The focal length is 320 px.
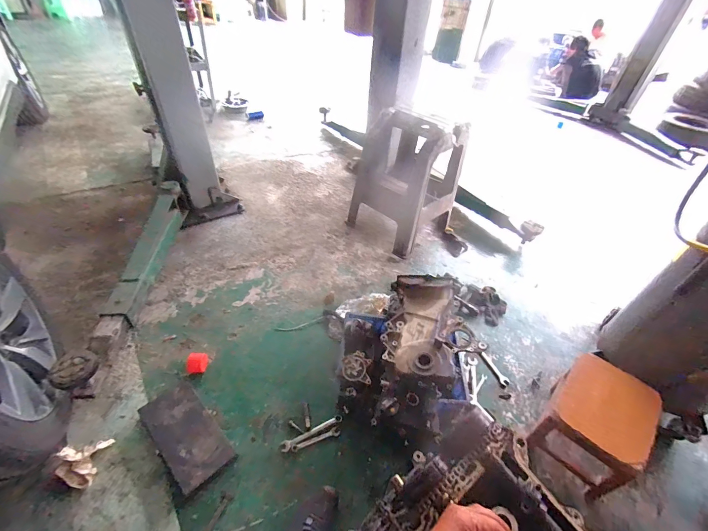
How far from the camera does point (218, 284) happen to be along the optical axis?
1450mm

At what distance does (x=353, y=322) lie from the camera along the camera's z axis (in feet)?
3.84

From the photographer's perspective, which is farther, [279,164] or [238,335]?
[279,164]

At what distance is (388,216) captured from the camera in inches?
67.75

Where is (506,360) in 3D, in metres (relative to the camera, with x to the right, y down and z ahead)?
(0.611, 0.381, 1.277)

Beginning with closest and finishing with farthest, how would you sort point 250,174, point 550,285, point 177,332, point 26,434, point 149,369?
1. point 26,434
2. point 149,369
3. point 177,332
4. point 550,285
5. point 250,174

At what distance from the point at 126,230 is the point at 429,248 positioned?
1560mm

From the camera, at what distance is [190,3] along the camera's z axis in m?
2.16

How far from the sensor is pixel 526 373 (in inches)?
49.15

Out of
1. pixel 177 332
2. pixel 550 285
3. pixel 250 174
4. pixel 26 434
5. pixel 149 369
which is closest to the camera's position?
pixel 26 434

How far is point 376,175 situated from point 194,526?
1.52 meters

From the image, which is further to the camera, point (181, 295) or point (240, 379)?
point (181, 295)

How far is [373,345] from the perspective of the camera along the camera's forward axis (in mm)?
1078

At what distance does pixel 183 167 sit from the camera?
163.9 cm

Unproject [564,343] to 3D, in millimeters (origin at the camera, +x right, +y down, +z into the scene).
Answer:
(889, 330, 1346)

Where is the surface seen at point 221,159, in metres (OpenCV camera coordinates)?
(-0.917, -0.734, 2.246)

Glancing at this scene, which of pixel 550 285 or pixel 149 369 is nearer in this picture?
pixel 149 369

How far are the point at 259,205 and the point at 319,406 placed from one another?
1245 millimetres

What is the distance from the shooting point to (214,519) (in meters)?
0.84

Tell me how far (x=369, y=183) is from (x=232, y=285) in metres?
0.86

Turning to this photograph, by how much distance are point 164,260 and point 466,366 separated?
4.487 feet

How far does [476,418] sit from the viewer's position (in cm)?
47.9

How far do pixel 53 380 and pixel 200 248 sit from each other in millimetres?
790
